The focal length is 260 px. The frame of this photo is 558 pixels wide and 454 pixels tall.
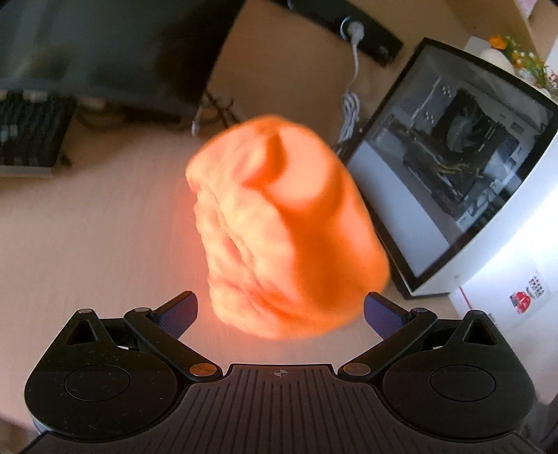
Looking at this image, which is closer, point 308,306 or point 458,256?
point 308,306

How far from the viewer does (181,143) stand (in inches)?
16.90

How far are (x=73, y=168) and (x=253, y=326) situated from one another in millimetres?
315

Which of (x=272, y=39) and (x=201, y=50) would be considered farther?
(x=272, y=39)

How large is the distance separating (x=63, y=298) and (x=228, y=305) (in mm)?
161

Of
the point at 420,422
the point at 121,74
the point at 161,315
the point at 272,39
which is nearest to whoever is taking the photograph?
the point at 420,422

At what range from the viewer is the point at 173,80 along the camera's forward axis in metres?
0.276

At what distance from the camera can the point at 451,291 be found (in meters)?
0.465

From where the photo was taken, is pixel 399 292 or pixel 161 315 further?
pixel 399 292

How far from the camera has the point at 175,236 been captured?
28.5cm

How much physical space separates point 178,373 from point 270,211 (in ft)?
0.563

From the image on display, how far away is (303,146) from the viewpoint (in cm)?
32.2

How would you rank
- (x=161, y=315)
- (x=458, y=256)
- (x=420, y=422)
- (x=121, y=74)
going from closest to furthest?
(x=420, y=422)
(x=161, y=315)
(x=121, y=74)
(x=458, y=256)

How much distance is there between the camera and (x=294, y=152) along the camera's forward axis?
1.035 feet

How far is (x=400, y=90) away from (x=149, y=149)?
51.7 centimetres

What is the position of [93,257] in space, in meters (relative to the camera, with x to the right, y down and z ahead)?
(-0.187, 0.025, 0.213)

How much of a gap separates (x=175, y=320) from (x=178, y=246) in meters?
0.186

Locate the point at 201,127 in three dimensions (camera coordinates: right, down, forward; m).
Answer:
(-0.163, -0.216, 0.489)

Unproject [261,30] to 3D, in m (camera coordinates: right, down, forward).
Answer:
(-0.038, -0.411, 0.414)

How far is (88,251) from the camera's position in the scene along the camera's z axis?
21.3cm

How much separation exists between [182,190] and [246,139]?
11.7 centimetres

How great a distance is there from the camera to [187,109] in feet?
1.012

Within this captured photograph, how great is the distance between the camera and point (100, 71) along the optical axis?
231mm
